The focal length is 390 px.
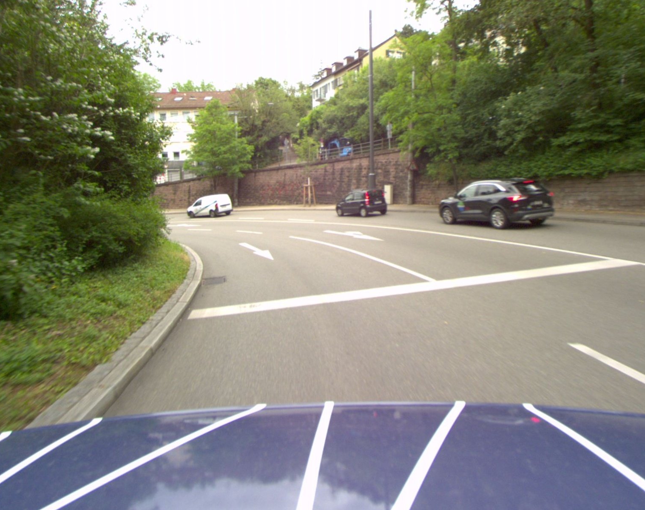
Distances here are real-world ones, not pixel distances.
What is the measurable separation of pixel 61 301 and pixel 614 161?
1830cm

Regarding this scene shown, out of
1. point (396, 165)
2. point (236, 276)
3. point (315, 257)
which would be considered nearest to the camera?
point (236, 276)

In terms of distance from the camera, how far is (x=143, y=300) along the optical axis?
266 inches

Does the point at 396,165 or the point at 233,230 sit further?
the point at 396,165

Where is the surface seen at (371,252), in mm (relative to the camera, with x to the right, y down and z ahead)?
(1417, -105, 11156)

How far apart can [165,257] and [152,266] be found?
1554 millimetres

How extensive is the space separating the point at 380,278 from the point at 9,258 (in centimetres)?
580

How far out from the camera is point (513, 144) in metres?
21.2

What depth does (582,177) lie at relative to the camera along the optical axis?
16.0 m

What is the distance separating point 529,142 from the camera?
64.9 feet

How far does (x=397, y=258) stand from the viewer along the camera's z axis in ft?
32.4

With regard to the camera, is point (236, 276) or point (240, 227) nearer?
point (236, 276)

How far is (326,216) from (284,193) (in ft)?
44.2

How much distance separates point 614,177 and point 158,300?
17.0 m

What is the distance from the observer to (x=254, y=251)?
13.4 m

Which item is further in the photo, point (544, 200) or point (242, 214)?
point (242, 214)

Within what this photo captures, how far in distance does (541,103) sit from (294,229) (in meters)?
13.1

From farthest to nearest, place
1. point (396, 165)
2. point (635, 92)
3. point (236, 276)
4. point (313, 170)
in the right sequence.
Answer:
point (313, 170)
point (396, 165)
point (635, 92)
point (236, 276)

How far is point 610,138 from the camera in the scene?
15.0 metres

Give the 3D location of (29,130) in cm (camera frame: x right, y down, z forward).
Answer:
(-472, -201, 613)

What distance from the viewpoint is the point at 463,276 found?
743cm

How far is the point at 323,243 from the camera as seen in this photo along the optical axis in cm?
1397

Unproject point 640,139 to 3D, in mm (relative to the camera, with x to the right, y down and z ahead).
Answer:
(12320, -4458, 14310)
